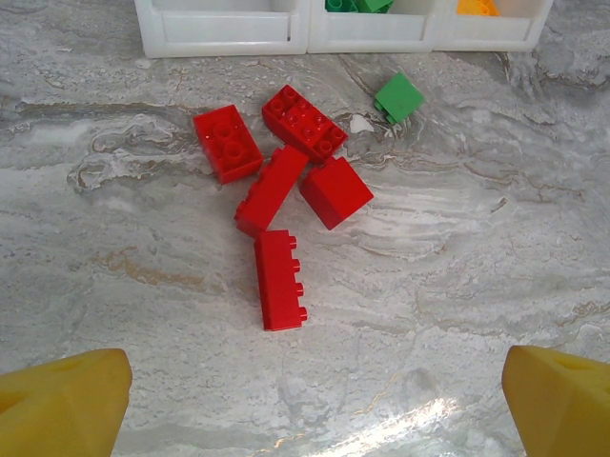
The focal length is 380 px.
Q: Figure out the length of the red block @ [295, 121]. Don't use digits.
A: six centimetres
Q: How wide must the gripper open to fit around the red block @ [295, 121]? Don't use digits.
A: four centimetres
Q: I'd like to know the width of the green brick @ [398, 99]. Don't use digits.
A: three centimetres
